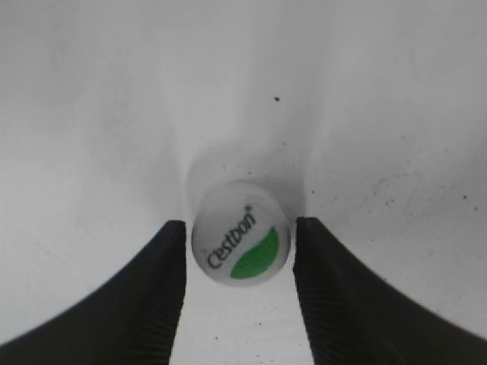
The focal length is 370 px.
Please estimate the fingertips' distance from the white cap at (x=241, y=245). I need it in centimeters. Leave out the unit. 1.2
